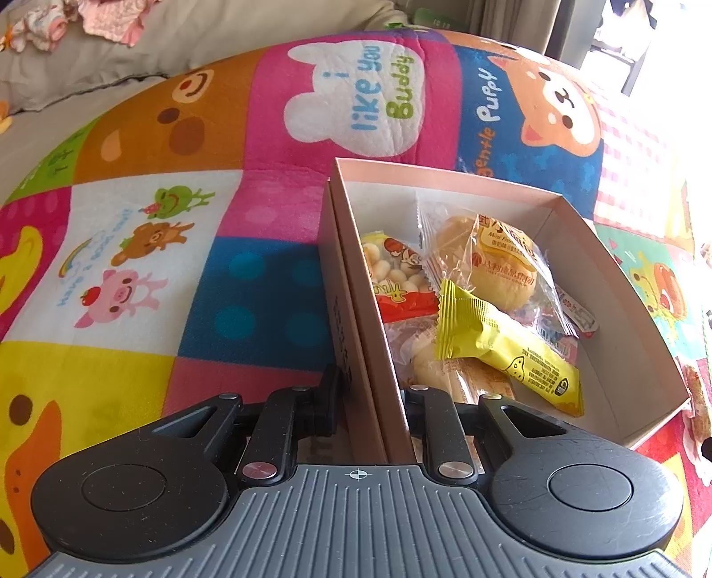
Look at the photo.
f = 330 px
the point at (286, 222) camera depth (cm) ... 24.0
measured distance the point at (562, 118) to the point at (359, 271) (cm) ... 33.6
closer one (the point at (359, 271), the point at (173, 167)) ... point at (359, 271)
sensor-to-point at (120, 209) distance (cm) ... 25.3
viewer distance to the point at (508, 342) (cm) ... 13.8
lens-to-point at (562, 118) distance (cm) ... 28.5
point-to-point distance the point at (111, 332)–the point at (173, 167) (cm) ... 17.3
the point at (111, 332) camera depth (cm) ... 16.1
